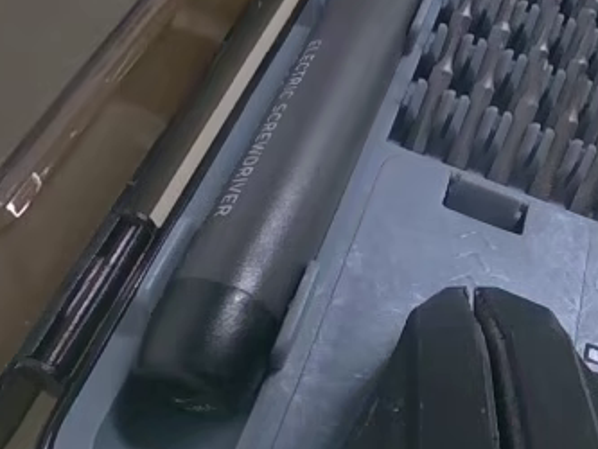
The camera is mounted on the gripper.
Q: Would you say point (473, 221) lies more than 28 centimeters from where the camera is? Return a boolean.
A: False
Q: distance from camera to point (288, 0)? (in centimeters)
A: 15.0
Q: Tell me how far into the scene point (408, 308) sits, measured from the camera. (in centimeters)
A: 10.4
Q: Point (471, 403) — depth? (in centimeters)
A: 6.5
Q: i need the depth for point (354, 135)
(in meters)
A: 0.118
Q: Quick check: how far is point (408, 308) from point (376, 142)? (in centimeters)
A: 3.1
